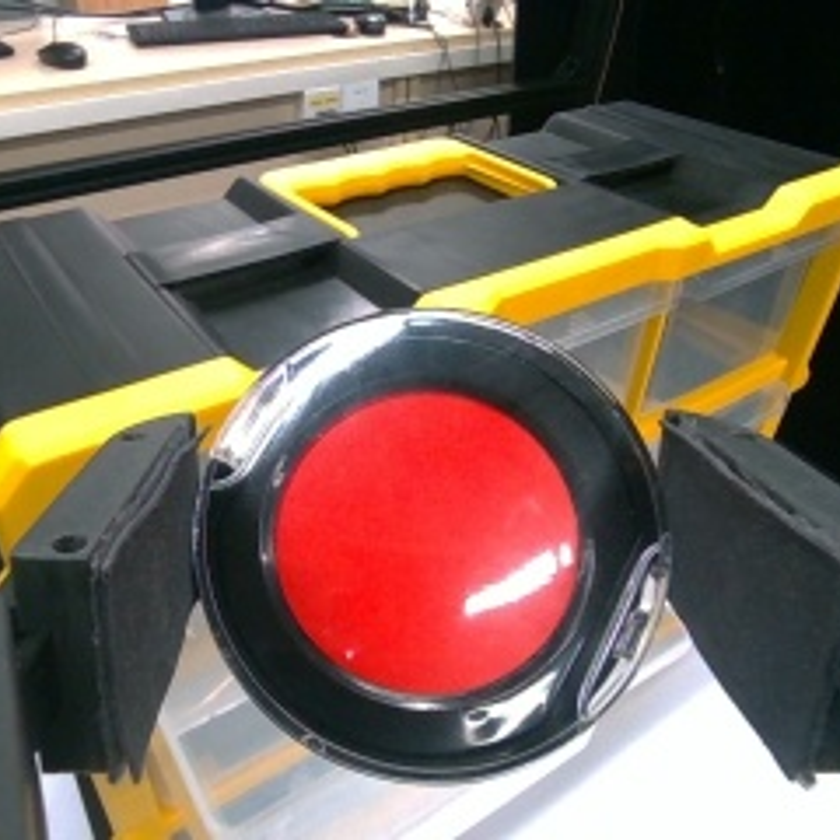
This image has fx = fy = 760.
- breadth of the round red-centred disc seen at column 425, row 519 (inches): 1.3
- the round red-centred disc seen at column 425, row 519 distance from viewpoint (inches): 3.3
